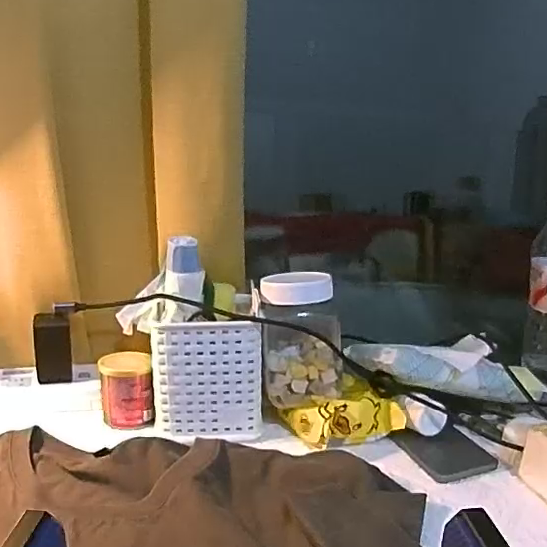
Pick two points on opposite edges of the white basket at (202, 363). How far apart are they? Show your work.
Real span ≈ 9.2 cm
Edge pixels: (153, 380), (260, 380)
Apparent span = 260 - 153 = 107 px
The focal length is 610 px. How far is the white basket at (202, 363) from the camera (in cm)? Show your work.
Distance from the camera = focal length × real span / apparent span = 610 × 9.2 / 107 = 52.4 cm
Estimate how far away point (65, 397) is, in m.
0.59
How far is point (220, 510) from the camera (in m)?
0.43
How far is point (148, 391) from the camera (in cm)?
56.6
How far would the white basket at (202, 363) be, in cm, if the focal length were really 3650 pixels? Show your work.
Distance from the camera = focal length × real span / apparent span = 3650 × 9.2 / 107 = 313.8 cm
